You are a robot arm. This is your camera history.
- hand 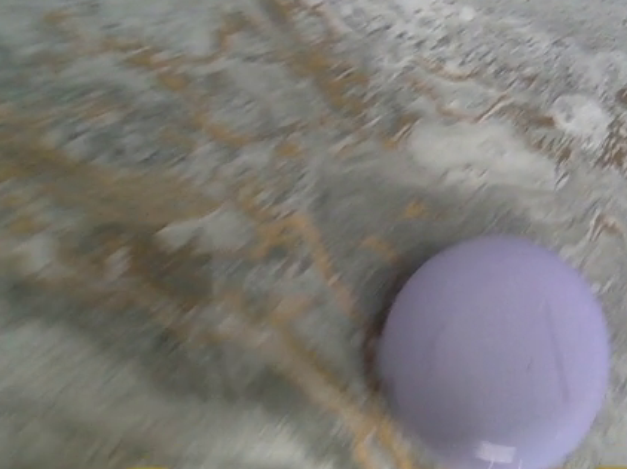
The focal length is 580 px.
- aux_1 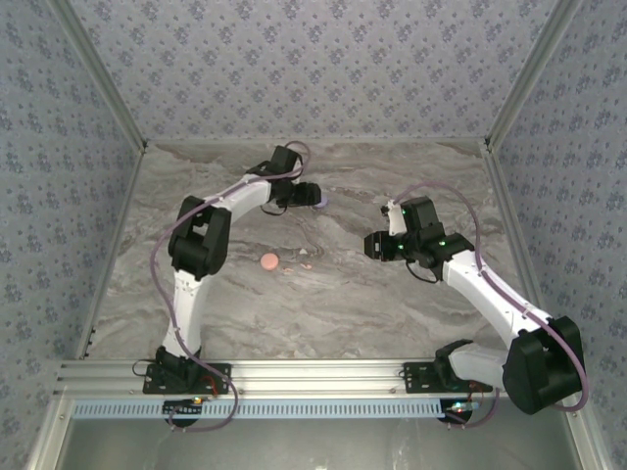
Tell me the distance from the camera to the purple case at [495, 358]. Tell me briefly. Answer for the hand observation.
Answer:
0.108m from the camera.
